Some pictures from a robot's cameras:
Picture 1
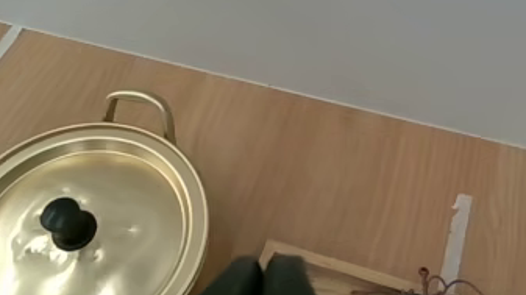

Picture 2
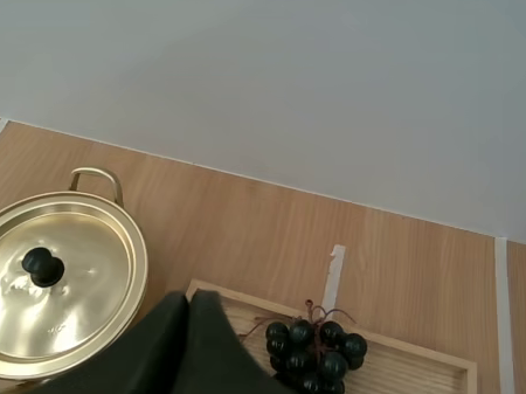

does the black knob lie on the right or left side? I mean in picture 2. left
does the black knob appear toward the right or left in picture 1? left
